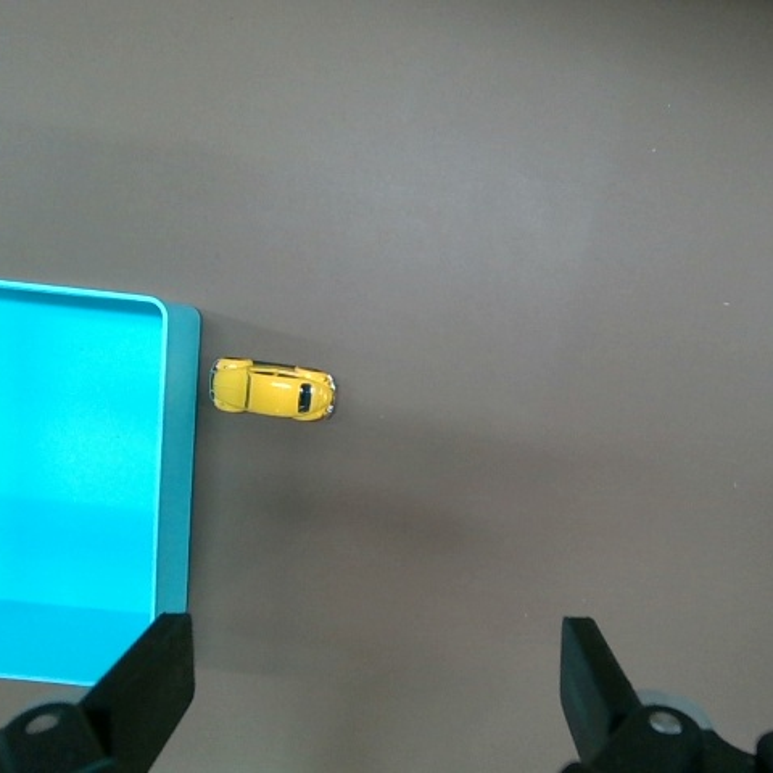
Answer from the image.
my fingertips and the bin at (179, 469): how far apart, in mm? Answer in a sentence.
Measured from the fingertips, the bin is 418 millimeters away.

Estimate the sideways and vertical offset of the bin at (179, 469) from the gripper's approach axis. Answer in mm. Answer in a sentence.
The in-plane displacement from the gripper axis to the bin at (179, 469) amounts to 196 millimeters to the left and 35 millimeters down.

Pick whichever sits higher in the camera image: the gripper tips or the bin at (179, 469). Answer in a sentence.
In the camera image, the bin at (179, 469) appears higher than the gripper tips.

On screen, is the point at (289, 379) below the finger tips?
No.

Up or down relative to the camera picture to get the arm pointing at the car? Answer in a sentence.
Going by the hand-eye camera, the hand must shift toward the car up.

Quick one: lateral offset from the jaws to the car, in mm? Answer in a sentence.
The side offset from the fingertips to the car works out to 115 millimeters to the left.

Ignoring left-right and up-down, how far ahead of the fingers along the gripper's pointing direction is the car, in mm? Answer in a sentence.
Looking down the gripper's axis, the fingertips are behind the car by 375 millimeters.

